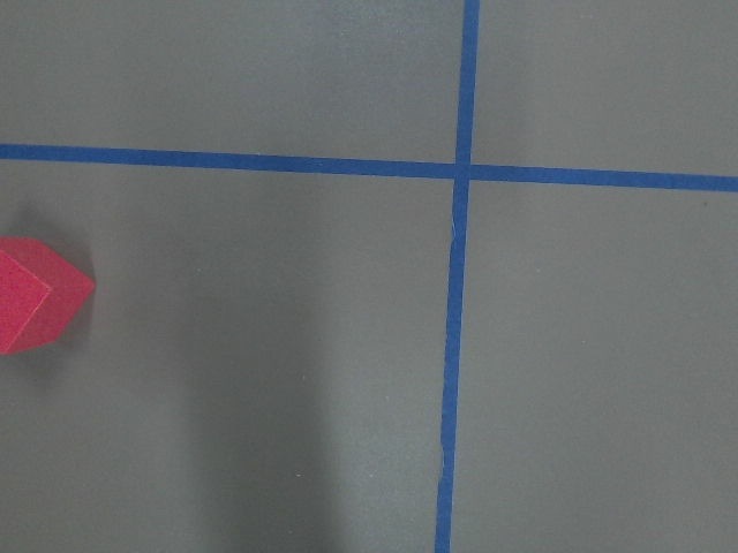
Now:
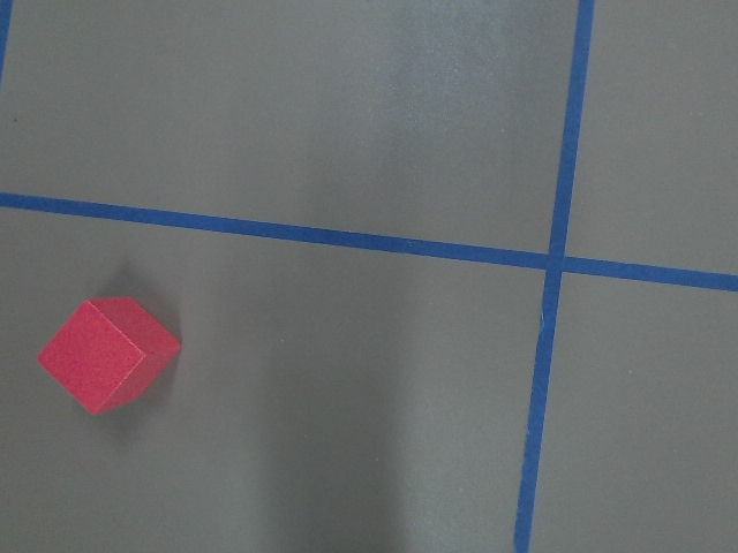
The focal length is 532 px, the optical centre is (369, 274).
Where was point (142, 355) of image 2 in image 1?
[48, 289]
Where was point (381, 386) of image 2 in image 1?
[302, 306]
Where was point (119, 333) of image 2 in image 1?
[21, 268]
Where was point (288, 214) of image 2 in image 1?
[194, 141]
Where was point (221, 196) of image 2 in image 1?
[122, 126]
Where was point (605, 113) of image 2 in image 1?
[501, 20]
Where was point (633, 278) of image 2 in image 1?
[536, 181]
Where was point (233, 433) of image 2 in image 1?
[157, 367]
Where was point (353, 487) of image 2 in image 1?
[283, 407]
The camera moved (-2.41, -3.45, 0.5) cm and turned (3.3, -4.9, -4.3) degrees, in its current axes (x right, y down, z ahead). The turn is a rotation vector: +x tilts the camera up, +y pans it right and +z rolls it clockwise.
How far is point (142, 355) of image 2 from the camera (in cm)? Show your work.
In image 1: (48, 289)
Lens distortion: small
With the camera's turn undone = (48, 289) rotated by (-3.3, 4.9, 4.3) degrees = (105, 297)
Shift in y = 297 - 355 = -58 px
Pixels from centre = 297 - 274 = 23 px
Depth = (focal length * move down - pixels from centre * move ahead) / shift = (532 * (-3.45) - 23 * 0.5) / (-58) = (-1835.4 - 11.5) / (-58) = -1846.9 / (-58) = 31.8 cm
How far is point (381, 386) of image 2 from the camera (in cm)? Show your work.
In image 1: (302, 306)
Lens distortion: small
With the camera's turn undone = (302, 306) rotated by (-3.3, 4.9, 4.3) degrees = (344, 333)
Shift in y = 333 - 386 = -53 px
Pixels from centre = 333 - 274 = 59 px
Depth = (focal length * move down - pixels from centre * move ahead) / shift = (532 * (-3.45) - 59 * 0.5) / (-53) = (-1835.4 - 29.5) / (-53) = -1864.9 / (-53) = 35.2 cm
